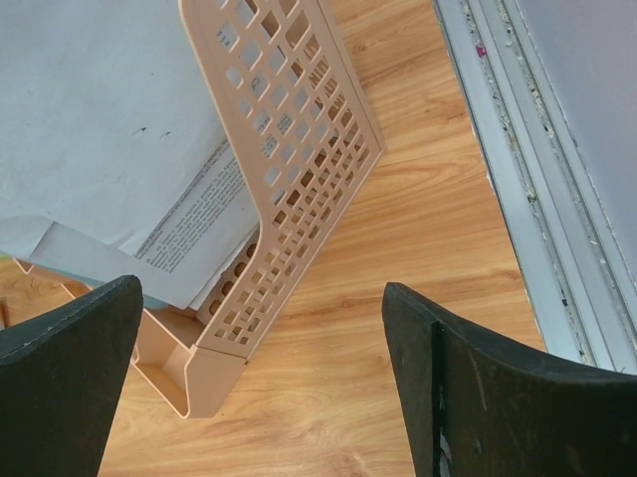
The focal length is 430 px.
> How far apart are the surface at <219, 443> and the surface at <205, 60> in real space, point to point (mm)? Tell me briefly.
The estimated distance from the surface at <205, 60> to the surface at <219, 443> is 335mm.
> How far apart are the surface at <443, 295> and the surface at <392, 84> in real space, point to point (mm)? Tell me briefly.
The estimated distance from the surface at <392, 84> to the surface at <443, 295> is 234mm.
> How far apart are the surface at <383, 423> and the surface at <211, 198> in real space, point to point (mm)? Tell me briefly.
The estimated distance from the surface at <211, 198> to the surface at <383, 423> is 229mm.
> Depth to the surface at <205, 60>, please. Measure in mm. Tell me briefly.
In this image, the depth of the surface at <205, 60> is roughly 226mm.
